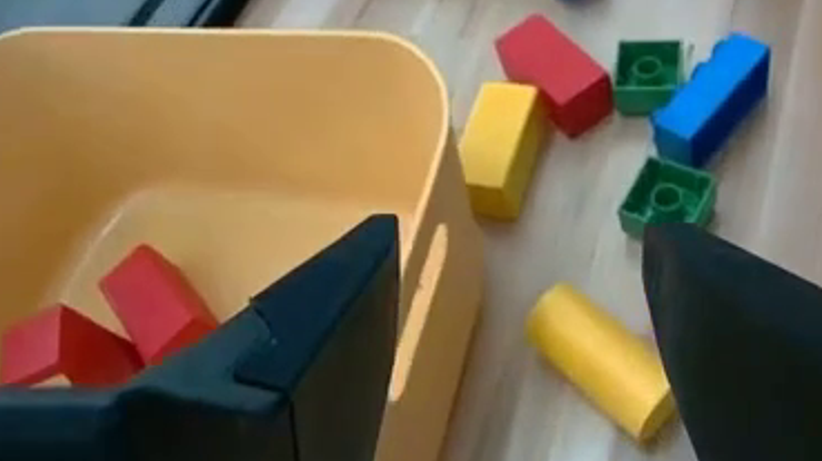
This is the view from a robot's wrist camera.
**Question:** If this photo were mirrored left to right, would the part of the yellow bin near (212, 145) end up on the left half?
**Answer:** no

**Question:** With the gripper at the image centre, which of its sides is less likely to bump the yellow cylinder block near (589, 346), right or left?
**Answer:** left

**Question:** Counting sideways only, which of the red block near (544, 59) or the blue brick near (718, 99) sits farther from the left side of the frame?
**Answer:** the blue brick

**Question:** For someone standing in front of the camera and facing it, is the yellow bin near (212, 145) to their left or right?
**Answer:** right

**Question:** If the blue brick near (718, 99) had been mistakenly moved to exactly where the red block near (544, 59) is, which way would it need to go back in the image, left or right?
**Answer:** right

